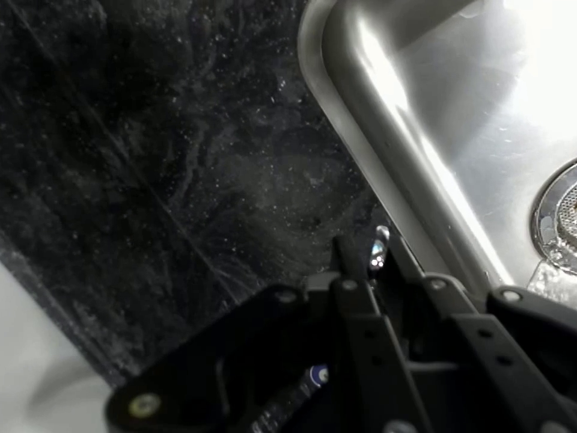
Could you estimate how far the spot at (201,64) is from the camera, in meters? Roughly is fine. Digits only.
0.24

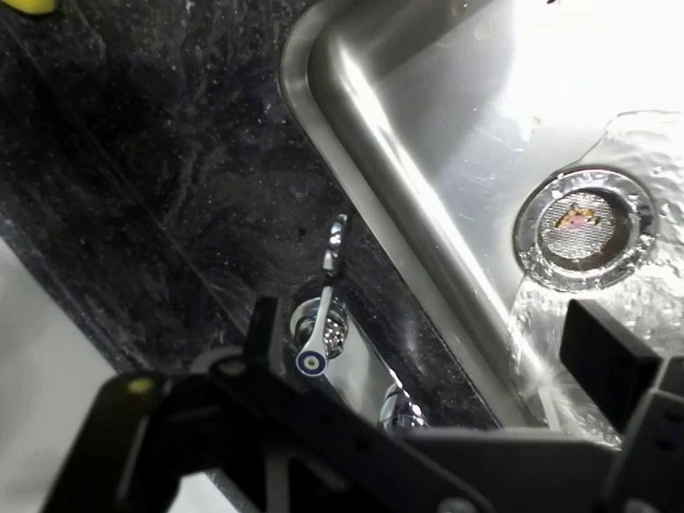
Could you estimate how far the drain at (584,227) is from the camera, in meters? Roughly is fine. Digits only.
0.48

